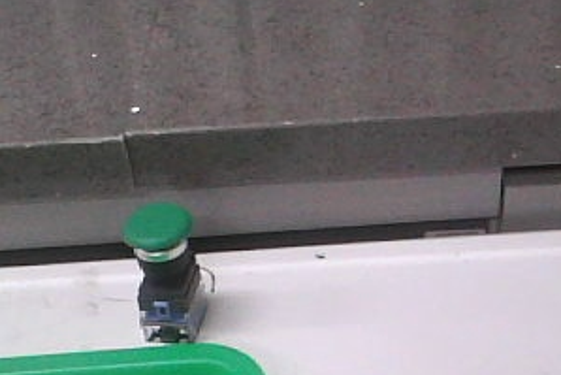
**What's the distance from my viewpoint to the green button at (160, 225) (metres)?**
0.497

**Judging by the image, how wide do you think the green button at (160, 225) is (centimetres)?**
3.5

